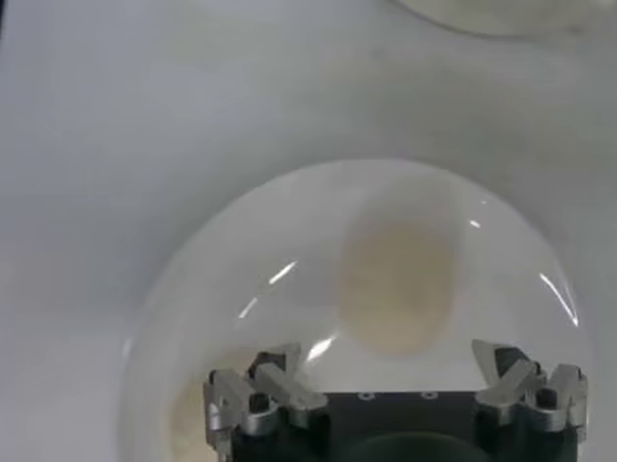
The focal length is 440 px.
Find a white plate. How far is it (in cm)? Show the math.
Location: (356, 232)
Edge pixels: (127, 366), (545, 243)
Span in the image = √((545 − 127)² + (366 − 243)²) = 436 px
Actual span ≈ 28.3 cm
Distance = focal length × actual span / span in the image = 440 × 28.3 / 436 = 28.6 cm
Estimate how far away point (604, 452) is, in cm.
34.3
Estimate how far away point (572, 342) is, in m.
0.32
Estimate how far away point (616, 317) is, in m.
0.34
